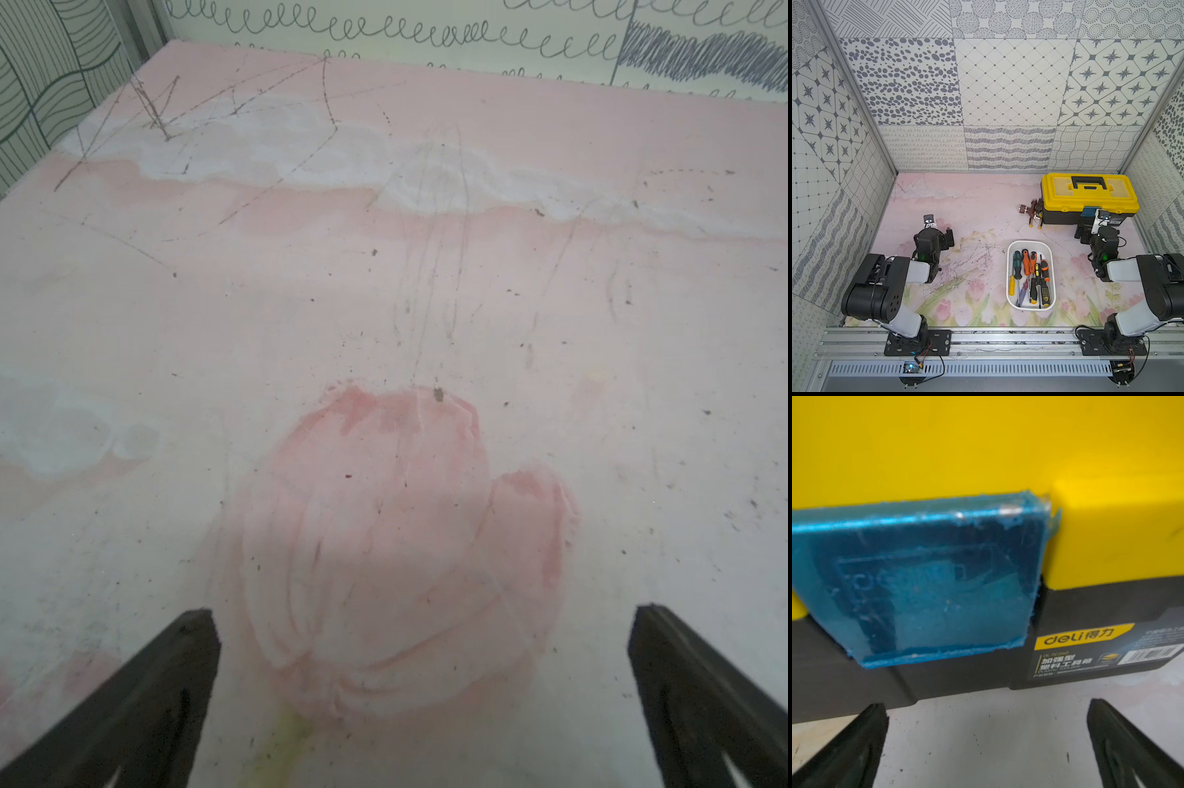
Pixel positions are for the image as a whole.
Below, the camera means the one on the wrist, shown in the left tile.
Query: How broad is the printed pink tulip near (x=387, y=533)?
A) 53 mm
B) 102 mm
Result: B)
